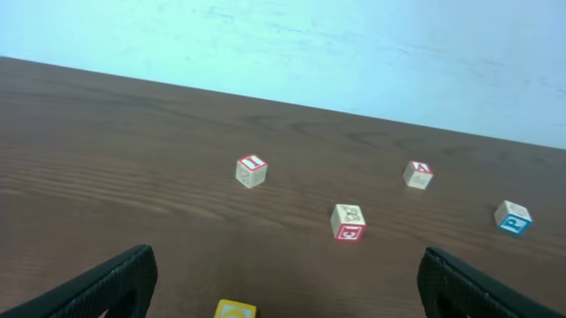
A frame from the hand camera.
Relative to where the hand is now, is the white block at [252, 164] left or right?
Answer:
With the gripper as reference, the white block at [252, 164] sits to the left.
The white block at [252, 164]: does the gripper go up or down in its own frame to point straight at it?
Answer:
To aim directly at the white block at [252, 164], the end effector must shift, in its own frame, down.
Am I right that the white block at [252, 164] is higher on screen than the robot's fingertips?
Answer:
Yes.
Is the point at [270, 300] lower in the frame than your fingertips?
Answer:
Yes.
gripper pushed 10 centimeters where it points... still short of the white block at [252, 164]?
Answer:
yes
